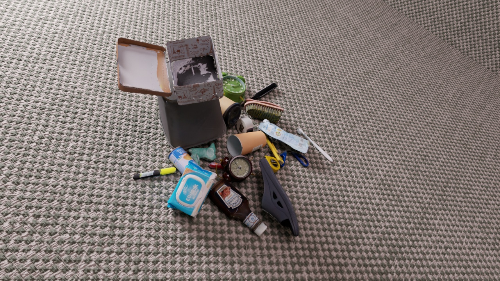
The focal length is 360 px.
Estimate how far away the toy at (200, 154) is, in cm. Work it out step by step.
Opposite edges: (190, 156), (215, 149)
Real span across the view ≈ 8.2 cm
Span in pixels = √((215 − 190)² + (156 − 149)²) = 26 px
Distance = focal length × real span ÷ span in pixels = 360 × 8.2 ÷ 26 = 113.5 cm
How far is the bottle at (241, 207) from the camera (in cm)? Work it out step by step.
Opposite edges: (213, 185), (264, 231)
Real span across the view ≈ 20.0 cm
Span in pixels = √((264 − 213)² + (231 − 185)²) = 69 px
Distance = focal length × real span ÷ span in pixels = 360 × 20.0 ÷ 69 = 104.3 cm
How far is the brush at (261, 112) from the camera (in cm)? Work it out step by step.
Opposite edges: (244, 105), (281, 115)
Real span across the view ≈ 14.4 cm
Span in pixels = √((281 − 244)² + (115 − 105)²) = 38 px
Distance = focal length × real span ÷ span in pixels = 360 × 14.4 ÷ 38 = 136.4 cm
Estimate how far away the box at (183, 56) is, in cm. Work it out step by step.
Opposite edges: (117, 71), (219, 69)
Real span across the view ≈ 27.1 cm
Span in pixels = √((219 − 117)² + (71 − 69)²) = 102 px
Distance = focal length × real span ÷ span in pixels = 360 × 27.1 ÷ 102 = 95.6 cm
